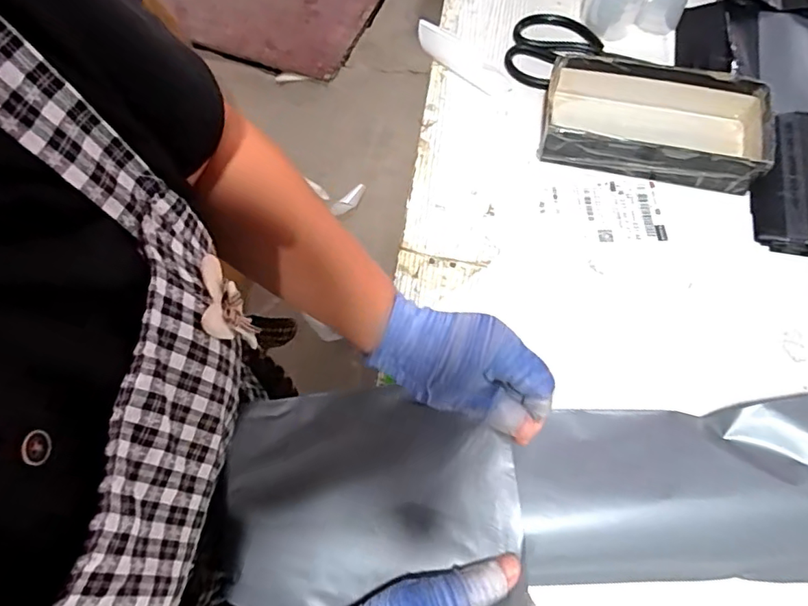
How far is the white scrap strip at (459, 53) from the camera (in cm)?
61.8
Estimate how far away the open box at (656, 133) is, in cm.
55.8
